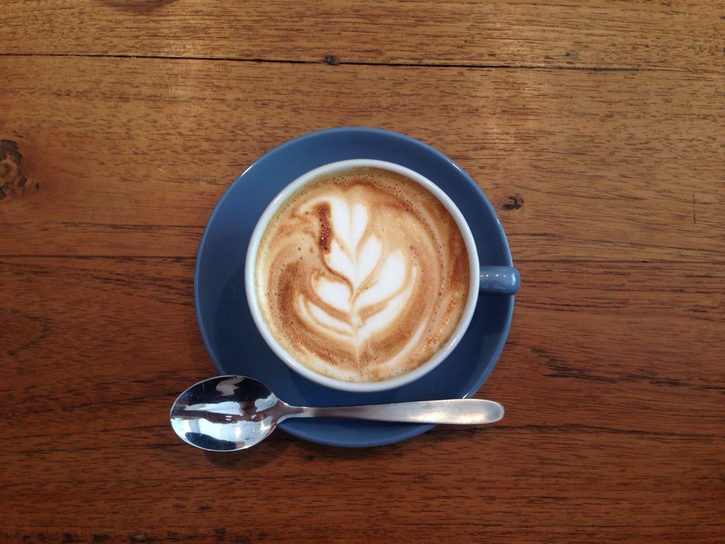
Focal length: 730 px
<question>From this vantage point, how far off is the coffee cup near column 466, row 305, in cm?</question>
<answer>30.2 centimeters</answer>
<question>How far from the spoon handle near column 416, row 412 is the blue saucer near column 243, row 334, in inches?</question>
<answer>3.3 inches</answer>
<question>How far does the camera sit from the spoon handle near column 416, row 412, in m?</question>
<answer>0.316 meters</answer>
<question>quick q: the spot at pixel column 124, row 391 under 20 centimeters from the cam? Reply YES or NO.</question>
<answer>NO</answer>
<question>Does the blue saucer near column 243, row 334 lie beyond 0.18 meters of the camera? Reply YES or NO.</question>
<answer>YES</answer>
